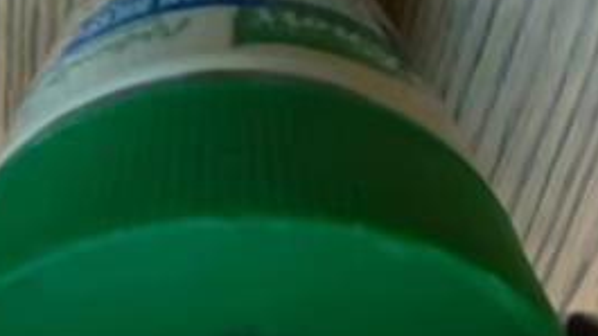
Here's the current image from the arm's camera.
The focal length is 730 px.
**How far from the surface at (89, 93) is the surface at (585, 201)? A rough figure will do.**
5 inches.

**Camera distance of the surface at (380, 59)? A rough figure will do.**
4 inches.

**Does the surface at (585, 201) or the surface at (89, 93) sit farther from the camera?**
The surface at (585, 201).

